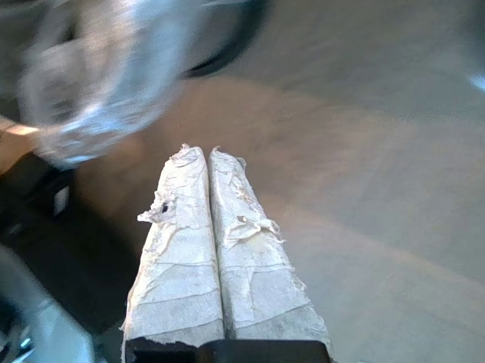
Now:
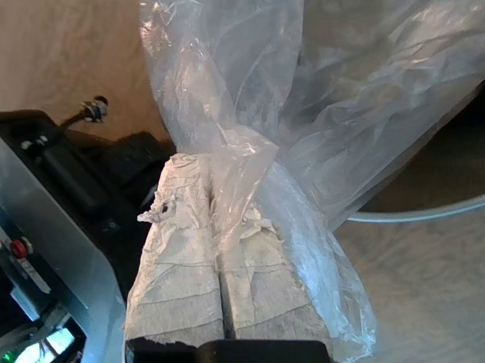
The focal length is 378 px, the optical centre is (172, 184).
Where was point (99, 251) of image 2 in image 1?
[4, 247]
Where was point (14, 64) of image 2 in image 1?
out of view
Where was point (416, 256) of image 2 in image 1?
[275, 165]
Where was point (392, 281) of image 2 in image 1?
[270, 193]
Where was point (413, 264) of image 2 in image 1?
[276, 173]
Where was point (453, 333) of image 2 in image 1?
[328, 215]
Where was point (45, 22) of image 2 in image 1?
out of view
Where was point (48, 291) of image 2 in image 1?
out of view
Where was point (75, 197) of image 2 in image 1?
out of view
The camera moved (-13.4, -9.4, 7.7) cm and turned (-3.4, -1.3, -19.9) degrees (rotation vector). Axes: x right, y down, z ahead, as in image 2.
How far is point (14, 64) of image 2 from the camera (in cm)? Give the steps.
In image 1: out of view, so can't triangulate
Depth by eye ≈ 76.6 cm
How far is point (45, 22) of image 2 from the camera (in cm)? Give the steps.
In image 1: out of view, so can't triangulate
Depth by eye ≈ 68.7 cm
